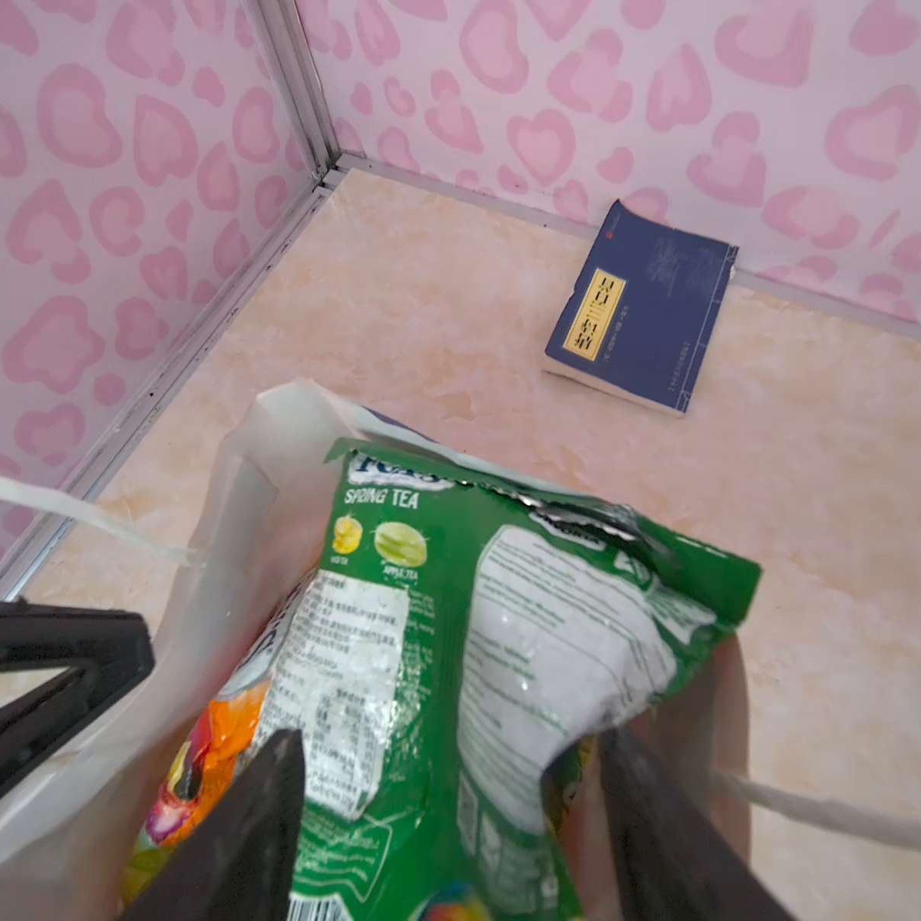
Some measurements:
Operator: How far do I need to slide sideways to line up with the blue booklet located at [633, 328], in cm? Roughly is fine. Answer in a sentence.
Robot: The left-right offset of the blue booklet located at [633, 328] with respect to the end effector is 17 cm to the right.
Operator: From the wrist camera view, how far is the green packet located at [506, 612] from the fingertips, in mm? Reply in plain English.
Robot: Straight-line range from the fingertips to the green packet located at [506, 612]: 43 mm.
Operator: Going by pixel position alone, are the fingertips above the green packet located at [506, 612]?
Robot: No.
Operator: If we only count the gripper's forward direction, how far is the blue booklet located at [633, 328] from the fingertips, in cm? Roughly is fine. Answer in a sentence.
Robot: The along-axis distance from the fingertips to the blue booklet located at [633, 328] works out to 41 cm.
